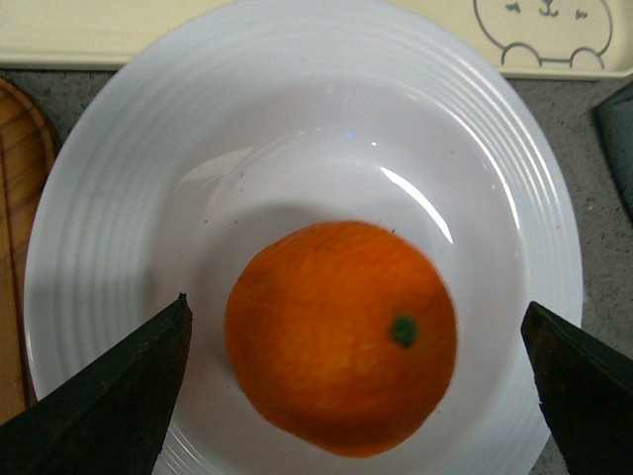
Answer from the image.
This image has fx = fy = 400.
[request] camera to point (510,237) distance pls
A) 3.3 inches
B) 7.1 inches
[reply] B
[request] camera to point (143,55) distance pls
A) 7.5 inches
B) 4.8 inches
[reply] B
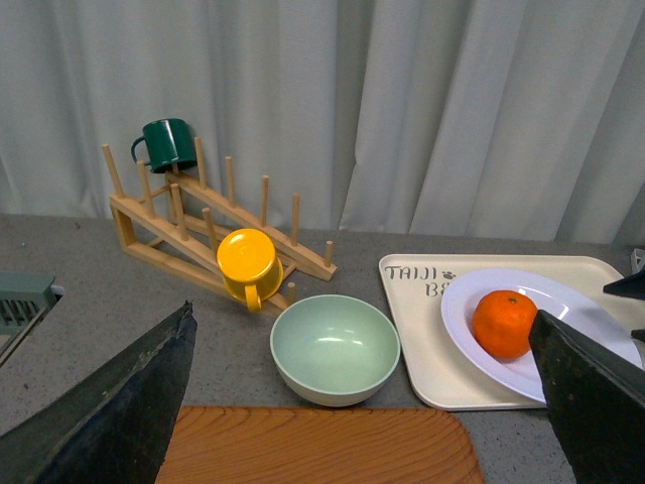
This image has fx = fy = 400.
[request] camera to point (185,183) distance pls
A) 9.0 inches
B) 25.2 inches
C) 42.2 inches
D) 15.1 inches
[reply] B
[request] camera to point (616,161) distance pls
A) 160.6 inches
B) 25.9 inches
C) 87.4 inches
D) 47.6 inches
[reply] B
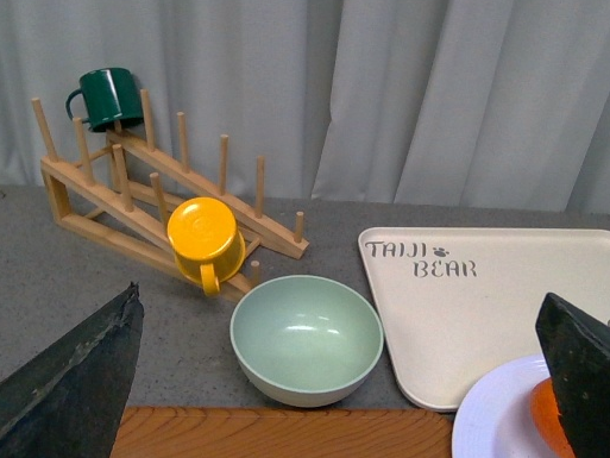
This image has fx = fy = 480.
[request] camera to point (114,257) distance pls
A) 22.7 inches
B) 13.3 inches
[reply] A
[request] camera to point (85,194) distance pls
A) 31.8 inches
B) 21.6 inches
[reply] B
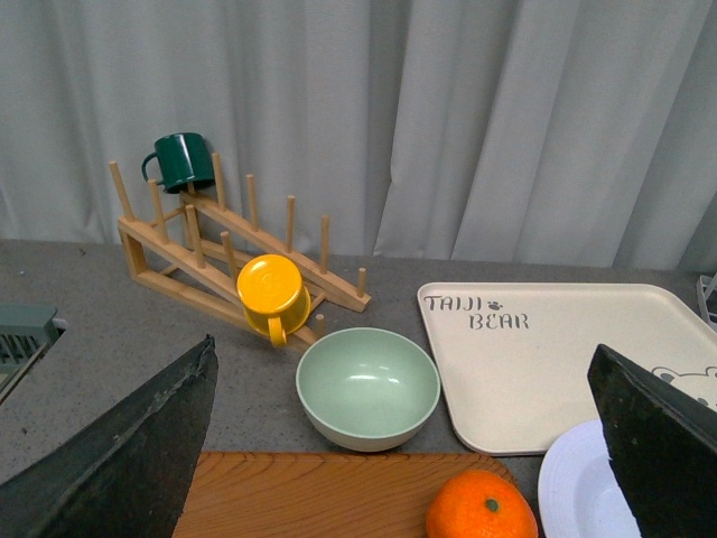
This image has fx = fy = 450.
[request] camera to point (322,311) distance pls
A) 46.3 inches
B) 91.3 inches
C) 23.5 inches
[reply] C
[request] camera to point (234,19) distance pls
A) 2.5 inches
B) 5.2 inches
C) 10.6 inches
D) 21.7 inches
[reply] D
